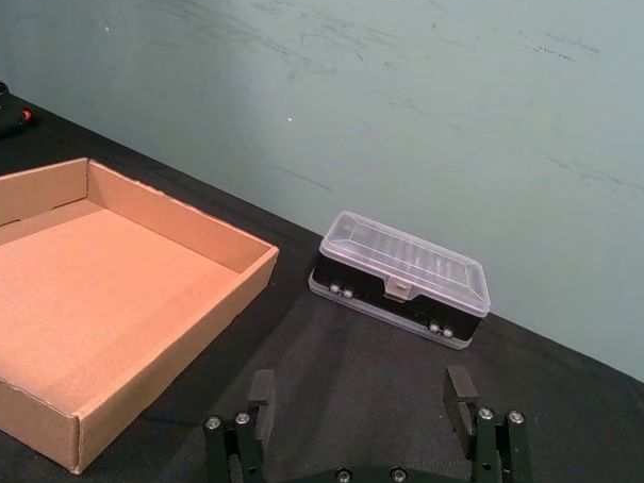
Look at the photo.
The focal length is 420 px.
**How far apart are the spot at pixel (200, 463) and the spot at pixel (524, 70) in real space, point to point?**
approximately 605 millimeters

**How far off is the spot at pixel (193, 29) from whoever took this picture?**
approximately 722 millimeters

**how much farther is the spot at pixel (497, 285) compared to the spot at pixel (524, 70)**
approximately 125 millimeters

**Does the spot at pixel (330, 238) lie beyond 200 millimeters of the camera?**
yes

